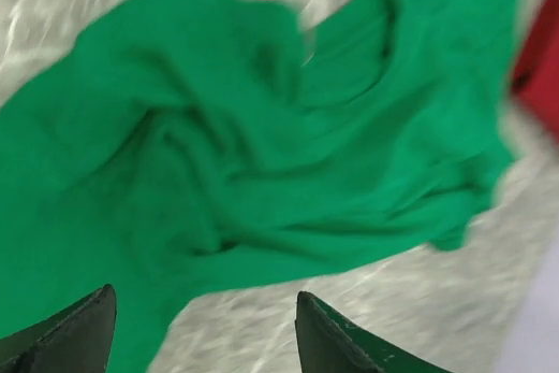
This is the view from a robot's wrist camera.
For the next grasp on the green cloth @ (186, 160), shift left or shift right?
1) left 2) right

1

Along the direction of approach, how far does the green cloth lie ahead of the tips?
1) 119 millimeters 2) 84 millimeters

1

